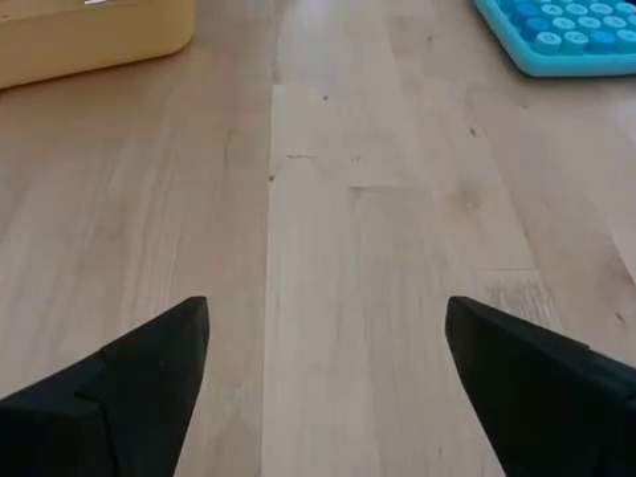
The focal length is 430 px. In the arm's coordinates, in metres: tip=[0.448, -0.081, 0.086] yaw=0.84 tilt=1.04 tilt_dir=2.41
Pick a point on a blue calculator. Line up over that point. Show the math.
Blue calculator: pixel (565, 37)
Where the gripper would land: (311, 416)
Gap right in the image ≈ 0.181 m
Gap up in the image ≈ 0.242 m
Image right, in the arm's axes = (cos(yaw), sin(yaw)) = (cos(0.84), sin(0.84)) = (0.667, 0.745)
Image up, in the arm's axes = (-sin(yaw), cos(yaw)) = (-0.745, 0.667)
Move = gap right × image right + gap up × image up = 0.181 × (0.667, 0.745) + 0.242 × (-0.745, 0.667) = (-0.060, 0.296) m
New position = tip + move = (0.448, -0.081) + (-0.060, 0.296) = (0.388, 0.215) m
Length of the move = √((-0.060)² + 0.296²) = 0.302 m
Lined up already (within 0.02 m)? 0.302 ≥ 0.02, so no
